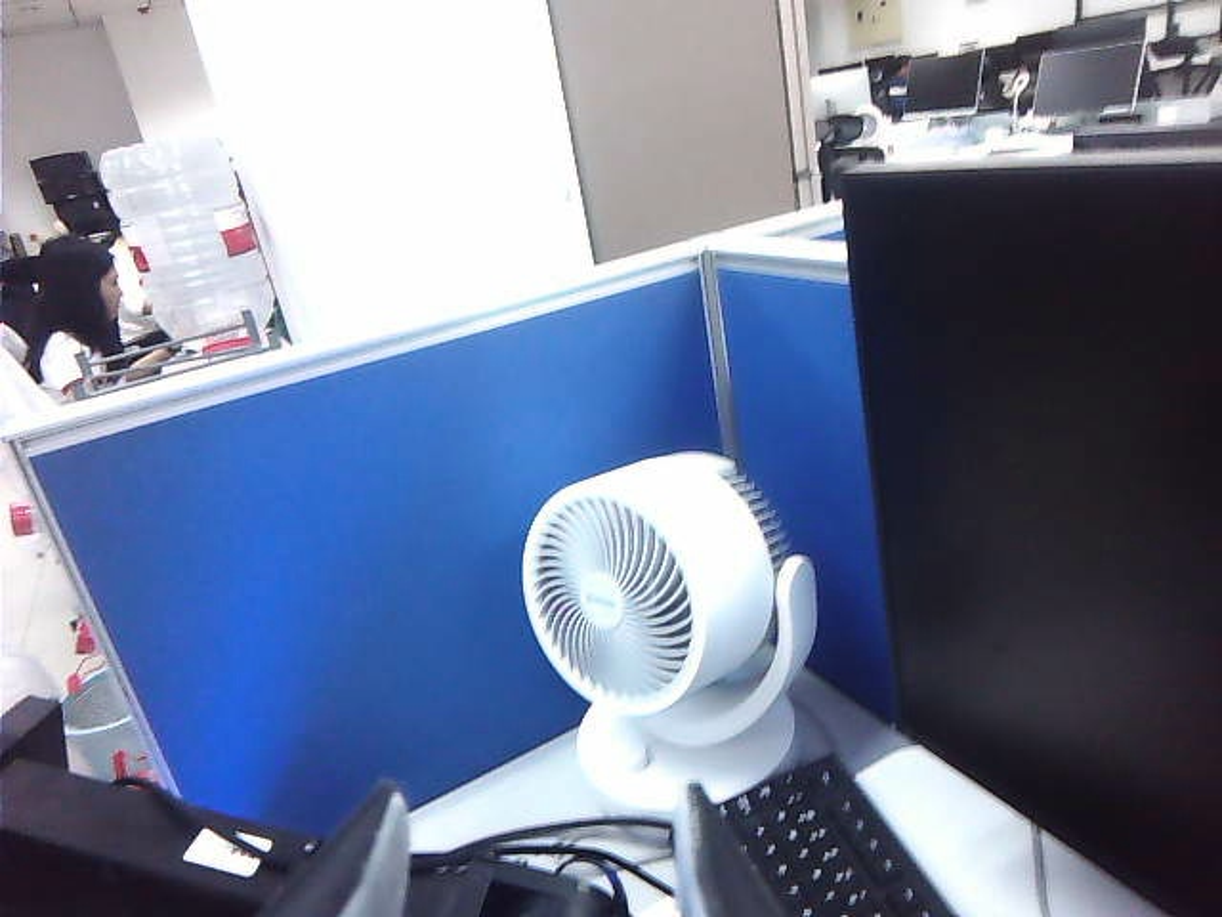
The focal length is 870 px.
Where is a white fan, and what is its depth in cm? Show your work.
Position in the image: (669, 600)
Opposite edges: (560, 672), (814, 582)
Apparent size = sqrt((814 - 560)**2 + (672 - 582)**2) = 269 px
True size ~ 21.6 cm
Depth = focal length * true size / apparent size = 870 * 21.6 / 269 = 69.9 cm
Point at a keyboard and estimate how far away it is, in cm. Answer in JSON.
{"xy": [808, 830], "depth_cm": 63.5}
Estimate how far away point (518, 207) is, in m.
1.68
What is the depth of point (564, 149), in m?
1.70
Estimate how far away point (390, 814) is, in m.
0.09
